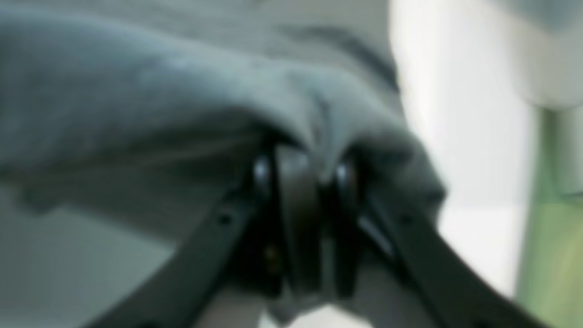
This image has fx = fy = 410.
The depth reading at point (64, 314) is 0.24m.
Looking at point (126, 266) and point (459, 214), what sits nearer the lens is point (126, 266).
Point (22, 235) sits 0.25m from the camera.
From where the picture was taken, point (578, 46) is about 0.46m away.
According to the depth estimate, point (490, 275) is 0.35m from the camera.
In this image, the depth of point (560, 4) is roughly 0.50m.
